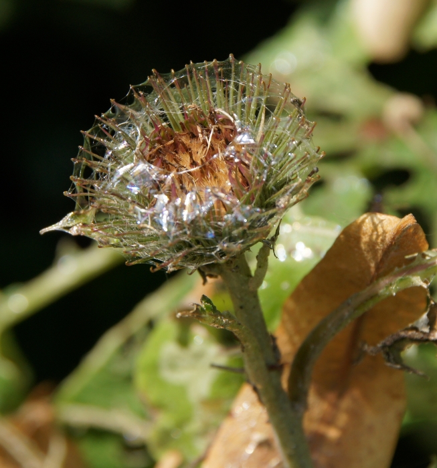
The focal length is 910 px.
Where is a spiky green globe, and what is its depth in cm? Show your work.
Position in the image: (192, 166)
Edge pixels: (43, 230), (304, 115)
Size in pixels = √((304 − 43)² + (230 − 115)²) = 285 px
Actual size ≈ 3.3 cm
Depth = focal length × actual size ÷ size in pixels = 910 × 3.3 ÷ 285 = 10.5 cm
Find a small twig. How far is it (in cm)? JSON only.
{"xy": [263, 261], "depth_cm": 10.1}
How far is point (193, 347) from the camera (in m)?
0.147
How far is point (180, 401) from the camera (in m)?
0.146
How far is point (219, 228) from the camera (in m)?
0.100
